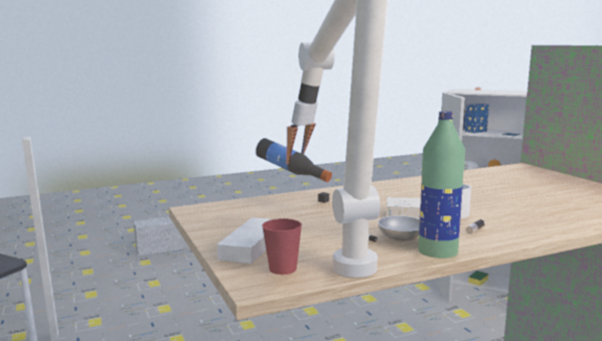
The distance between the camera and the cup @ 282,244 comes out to 43 in.
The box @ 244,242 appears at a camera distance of 47 in.
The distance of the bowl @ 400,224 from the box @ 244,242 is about 16 in.
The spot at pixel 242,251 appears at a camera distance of 46 in.
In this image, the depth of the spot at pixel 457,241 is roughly 47 in.
